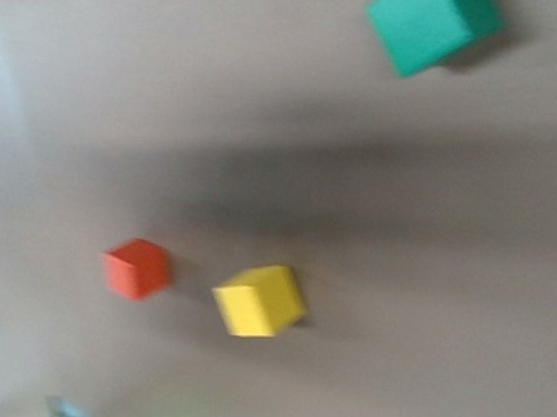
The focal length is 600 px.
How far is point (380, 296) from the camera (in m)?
0.494
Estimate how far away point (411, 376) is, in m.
0.501
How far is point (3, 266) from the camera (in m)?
1.062
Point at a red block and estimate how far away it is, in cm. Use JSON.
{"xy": [136, 266], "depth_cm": 65.5}
